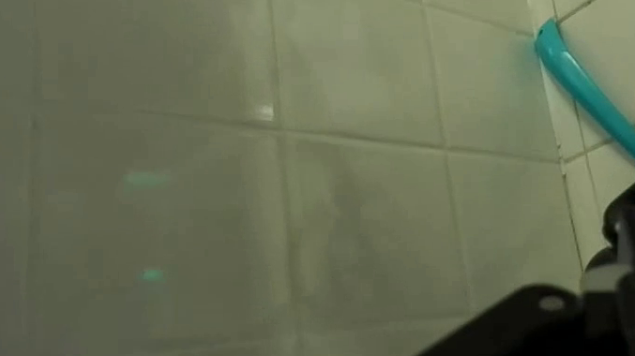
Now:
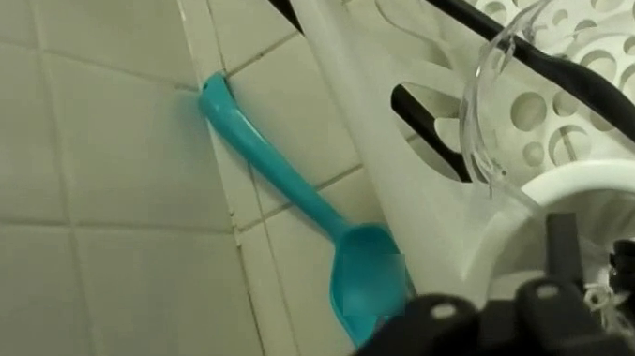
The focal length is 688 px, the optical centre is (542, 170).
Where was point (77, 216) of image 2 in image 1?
[448, 142]
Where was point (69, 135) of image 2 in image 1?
[443, 74]
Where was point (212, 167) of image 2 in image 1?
[544, 104]
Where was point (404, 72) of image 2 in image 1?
out of view
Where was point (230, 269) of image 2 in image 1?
[556, 195]
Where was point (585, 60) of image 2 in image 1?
out of view
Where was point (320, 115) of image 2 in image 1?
out of view
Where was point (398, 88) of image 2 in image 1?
out of view
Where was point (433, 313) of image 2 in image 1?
on the gripper
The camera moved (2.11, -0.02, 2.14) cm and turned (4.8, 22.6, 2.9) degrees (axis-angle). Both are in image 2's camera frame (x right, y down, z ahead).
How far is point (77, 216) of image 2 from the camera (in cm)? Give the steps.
Same point in image 1: (448, 142)
Lens distortion: small
Without the rotation = (448, 142) rotated by (-4.8, -22.6, -2.9) degrees = (139, 214)
Parallax in x = 139 - 77 = 62 px
Pixels from centre = 139 - 542 = -403 px
Depth = (focal length × move right - pixels from centre × move ahead) / parallax = (688 × 2.11 - (-403) × 2.14) / 62 = (1451.68 - (-862.42)) / 62 = 2314.1 / 62 = 37.3 cm
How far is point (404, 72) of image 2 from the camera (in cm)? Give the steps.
Same point in image 1: out of view, so can't triangulate
Estimated depth ≈ 35.3 cm
